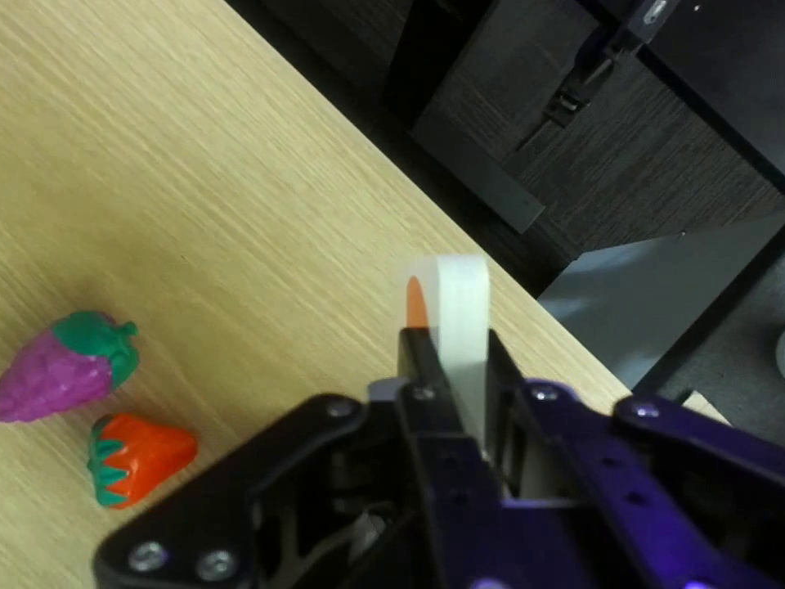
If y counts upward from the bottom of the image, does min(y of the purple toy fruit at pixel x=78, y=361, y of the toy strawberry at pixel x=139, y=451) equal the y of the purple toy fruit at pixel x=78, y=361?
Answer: no
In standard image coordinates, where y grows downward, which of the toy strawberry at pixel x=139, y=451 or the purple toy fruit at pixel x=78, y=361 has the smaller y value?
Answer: the purple toy fruit
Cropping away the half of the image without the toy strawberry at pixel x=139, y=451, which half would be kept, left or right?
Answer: left
